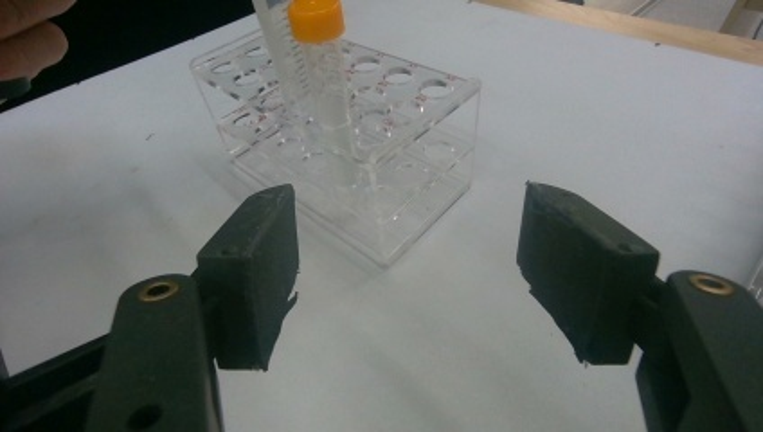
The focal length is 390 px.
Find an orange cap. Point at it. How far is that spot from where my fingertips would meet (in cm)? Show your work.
Where the fingertips would meet: pixel (411, 238), depth ≈ 11.2 cm
Orange cap: pixel (315, 18), depth ≈ 14.3 cm
Forward = object depth − fingertip depth = 14.3 − 11.2 = 3.1 cm
Right of the fingertips ≈ -3.3 cm
Down from the fingertips ≈ -7.9 cm
Total distance = √(forward² + right² + down²) = √(3.1² + (-3.3)² + (-7.9)²) = 9.1 cm
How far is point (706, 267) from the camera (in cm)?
19.5
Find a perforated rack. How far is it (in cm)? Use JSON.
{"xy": [414, 105], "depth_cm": 18.8}
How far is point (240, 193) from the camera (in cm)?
26.1
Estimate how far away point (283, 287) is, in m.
0.09
